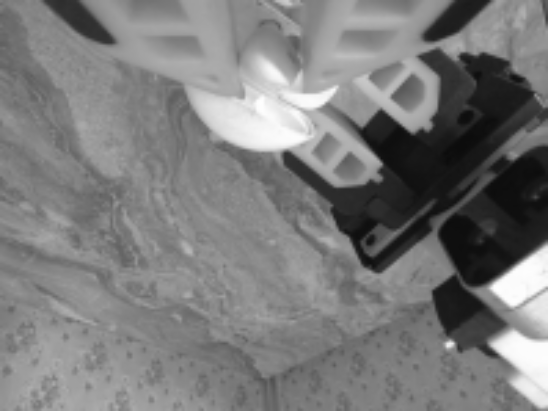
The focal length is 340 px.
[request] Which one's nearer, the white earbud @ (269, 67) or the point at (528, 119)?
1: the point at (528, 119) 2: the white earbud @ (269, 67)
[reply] 2
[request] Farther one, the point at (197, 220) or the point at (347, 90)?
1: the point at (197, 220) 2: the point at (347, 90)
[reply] 1
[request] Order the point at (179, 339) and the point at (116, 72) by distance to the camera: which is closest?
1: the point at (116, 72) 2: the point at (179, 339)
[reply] 1
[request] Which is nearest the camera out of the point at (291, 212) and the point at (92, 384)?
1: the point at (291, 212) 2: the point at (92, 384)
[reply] 1
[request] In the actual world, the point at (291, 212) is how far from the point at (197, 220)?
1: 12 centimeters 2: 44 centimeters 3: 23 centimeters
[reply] 1
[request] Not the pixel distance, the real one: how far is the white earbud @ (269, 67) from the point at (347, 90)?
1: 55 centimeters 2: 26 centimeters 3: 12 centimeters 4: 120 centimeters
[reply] 2
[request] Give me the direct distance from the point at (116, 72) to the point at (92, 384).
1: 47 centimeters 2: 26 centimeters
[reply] 1
